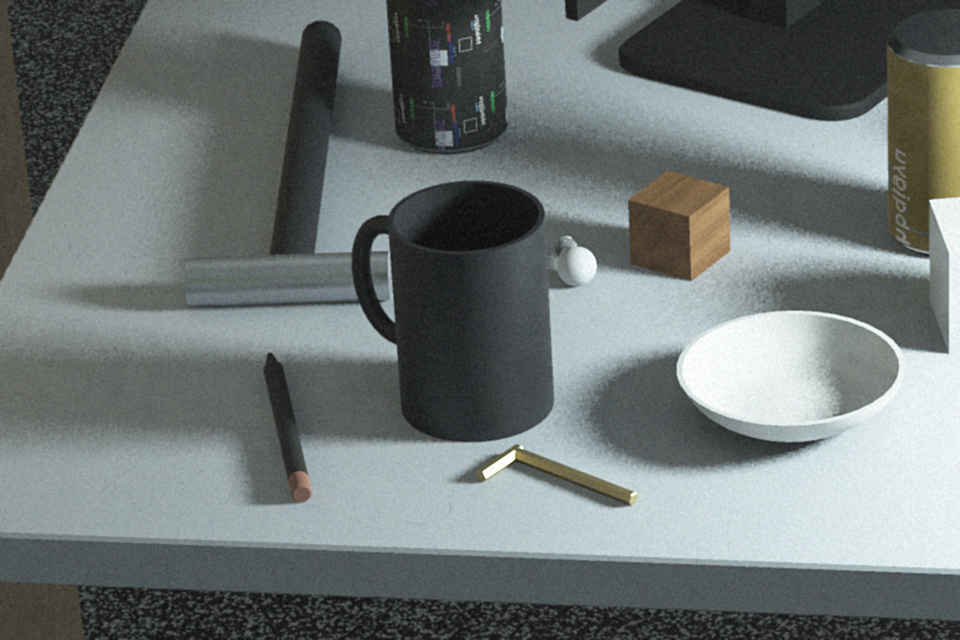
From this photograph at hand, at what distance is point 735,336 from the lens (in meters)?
2.100

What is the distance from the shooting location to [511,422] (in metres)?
2.059

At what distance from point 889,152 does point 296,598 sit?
1.436 metres

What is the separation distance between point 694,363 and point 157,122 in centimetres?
46.2

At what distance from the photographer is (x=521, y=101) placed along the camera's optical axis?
239.8cm

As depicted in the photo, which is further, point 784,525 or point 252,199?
point 252,199

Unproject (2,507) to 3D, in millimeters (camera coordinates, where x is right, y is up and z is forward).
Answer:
(-239, -94, 2029)

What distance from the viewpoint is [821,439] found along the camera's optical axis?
2.044 meters

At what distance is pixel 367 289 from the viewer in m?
2.104

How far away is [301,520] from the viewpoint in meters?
2.003

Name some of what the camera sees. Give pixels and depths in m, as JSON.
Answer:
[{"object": "bowl", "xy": [791, 374], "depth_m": 2.094}, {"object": "pen", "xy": [287, 430], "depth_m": 2.059}]

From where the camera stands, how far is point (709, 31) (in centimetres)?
244.5

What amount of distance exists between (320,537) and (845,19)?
620mm

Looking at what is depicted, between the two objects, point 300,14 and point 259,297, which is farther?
point 300,14

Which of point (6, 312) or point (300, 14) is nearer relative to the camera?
point (6, 312)

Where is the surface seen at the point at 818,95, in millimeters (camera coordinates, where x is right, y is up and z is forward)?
(197, 131, 2361)

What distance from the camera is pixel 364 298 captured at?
6.908 ft

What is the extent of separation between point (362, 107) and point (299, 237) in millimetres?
209
